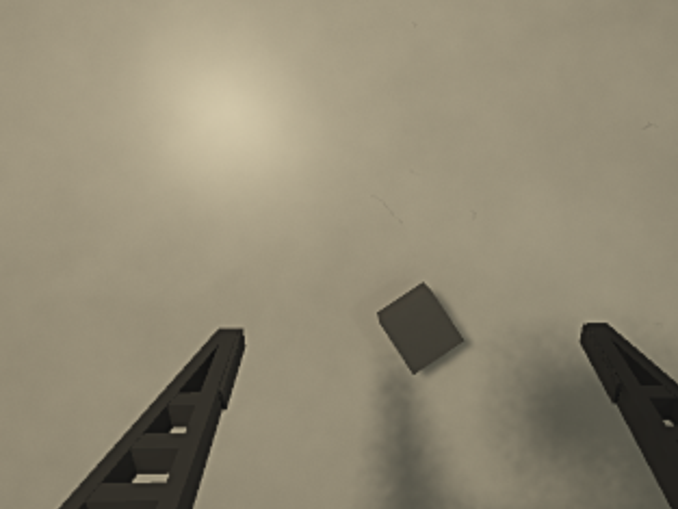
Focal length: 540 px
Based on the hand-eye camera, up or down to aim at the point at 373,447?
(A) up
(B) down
B
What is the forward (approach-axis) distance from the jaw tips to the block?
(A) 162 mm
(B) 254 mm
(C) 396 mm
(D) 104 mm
D
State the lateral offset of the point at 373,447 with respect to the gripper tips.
Left by 8 mm.
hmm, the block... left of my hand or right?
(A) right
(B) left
A
